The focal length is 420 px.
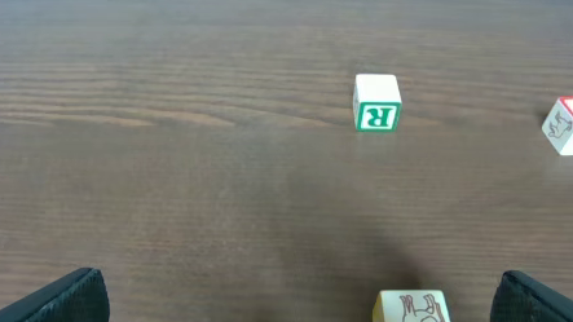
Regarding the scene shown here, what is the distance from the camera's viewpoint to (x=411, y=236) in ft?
0.834

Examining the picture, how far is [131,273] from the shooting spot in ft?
0.789

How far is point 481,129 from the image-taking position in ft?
1.027

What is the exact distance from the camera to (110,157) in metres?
0.298

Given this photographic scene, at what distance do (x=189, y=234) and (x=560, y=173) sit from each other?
252 mm

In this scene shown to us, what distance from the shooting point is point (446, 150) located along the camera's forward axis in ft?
0.982

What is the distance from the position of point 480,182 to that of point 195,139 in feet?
0.661

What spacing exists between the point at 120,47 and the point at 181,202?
0.644 feet

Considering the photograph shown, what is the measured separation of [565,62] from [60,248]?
429 millimetres

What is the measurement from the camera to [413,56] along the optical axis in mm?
376

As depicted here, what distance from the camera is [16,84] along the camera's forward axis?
353 millimetres

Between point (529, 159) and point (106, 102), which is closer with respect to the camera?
point (529, 159)

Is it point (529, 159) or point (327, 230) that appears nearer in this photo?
point (327, 230)

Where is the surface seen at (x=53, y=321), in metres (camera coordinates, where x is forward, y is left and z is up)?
(0.079, 0.043, -0.029)

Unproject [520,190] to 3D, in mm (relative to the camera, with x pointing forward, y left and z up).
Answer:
(275, -156, -20)

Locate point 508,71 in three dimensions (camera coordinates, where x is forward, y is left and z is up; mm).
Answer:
(360, -196, 79)

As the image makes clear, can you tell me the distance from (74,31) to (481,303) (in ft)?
1.354

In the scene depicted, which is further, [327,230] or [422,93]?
[422,93]

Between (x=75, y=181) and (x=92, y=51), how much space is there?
0.513 feet

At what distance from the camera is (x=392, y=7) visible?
1.426ft

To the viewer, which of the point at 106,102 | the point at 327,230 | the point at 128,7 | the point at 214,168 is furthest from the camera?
the point at 128,7

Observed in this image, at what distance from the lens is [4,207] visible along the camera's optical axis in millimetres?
270

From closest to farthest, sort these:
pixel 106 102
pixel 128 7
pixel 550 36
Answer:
pixel 106 102 < pixel 550 36 < pixel 128 7
